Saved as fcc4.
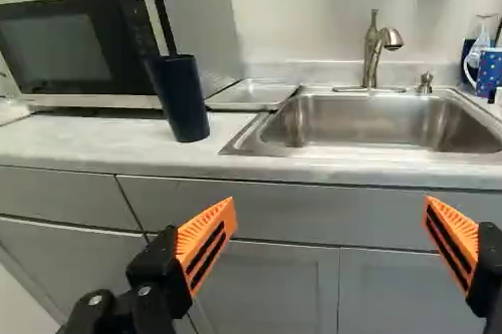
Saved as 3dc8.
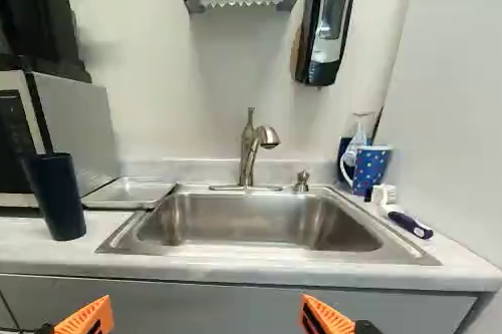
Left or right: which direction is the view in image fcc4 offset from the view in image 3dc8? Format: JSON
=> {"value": "left"}
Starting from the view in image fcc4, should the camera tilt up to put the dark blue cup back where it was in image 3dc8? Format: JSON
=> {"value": "yes"}
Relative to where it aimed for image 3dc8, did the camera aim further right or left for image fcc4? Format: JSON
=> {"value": "left"}
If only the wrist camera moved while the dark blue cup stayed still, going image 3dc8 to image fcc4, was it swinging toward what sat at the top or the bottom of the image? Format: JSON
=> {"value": "the bottom"}
